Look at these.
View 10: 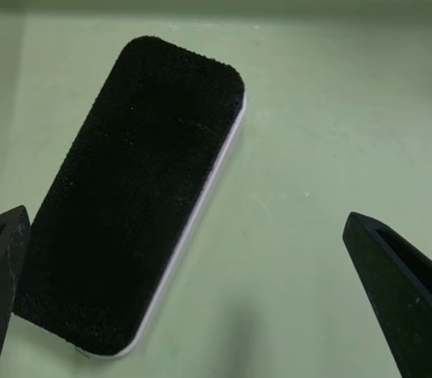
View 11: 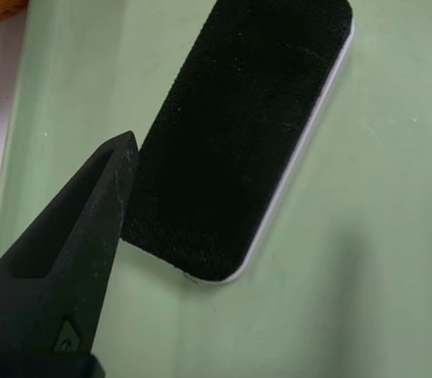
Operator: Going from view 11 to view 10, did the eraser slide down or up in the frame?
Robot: down
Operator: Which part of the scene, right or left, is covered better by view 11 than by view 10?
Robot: left
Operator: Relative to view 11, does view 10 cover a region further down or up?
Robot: up
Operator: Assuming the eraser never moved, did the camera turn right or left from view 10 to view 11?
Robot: left
